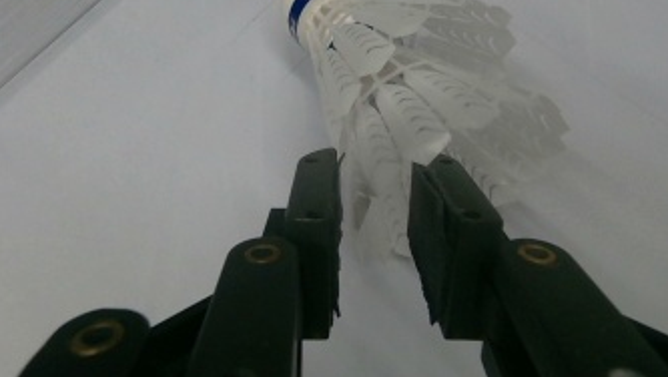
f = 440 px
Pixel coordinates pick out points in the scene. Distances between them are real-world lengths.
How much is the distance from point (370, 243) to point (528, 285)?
77 millimeters
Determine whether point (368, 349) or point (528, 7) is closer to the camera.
point (368, 349)
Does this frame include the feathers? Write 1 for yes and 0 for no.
1
